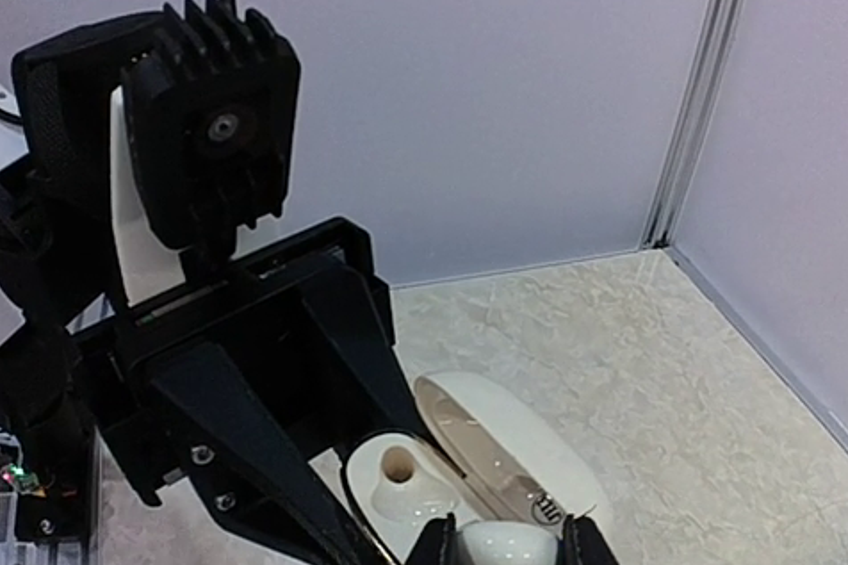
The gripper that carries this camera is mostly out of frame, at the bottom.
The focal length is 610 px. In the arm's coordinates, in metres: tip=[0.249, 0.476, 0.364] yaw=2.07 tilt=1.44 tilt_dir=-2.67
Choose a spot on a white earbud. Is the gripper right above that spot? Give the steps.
White earbud: pixel (508, 558)
Spot straight below the gripper: (508, 544)
Error right in the picture ≈ -0.002 m
Error up in the picture ≈ -0.008 m
Picture right, in the arm's axes = (cos(yaw), sin(yaw)) = (cos(2.07), sin(2.07)) = (-0.479, 0.878)
Picture up, in the arm's axes = (-sin(yaw), cos(yaw)) = (-0.878, -0.479)
Move = error right × picture right + error up × picture up = -0.002 × (-0.479, 0.878) + (-0.008) × (-0.878, -0.479) = (0.008, 0.002) m
New position = tip + move = (0.249, 0.476) + (0.008, 0.002) = (0.257, 0.478) m
Distance to move = √(0.008² + 0.002²) = 0.008 m
Lined up (within 0.02 m)? 0.008 < 0.02, so yes
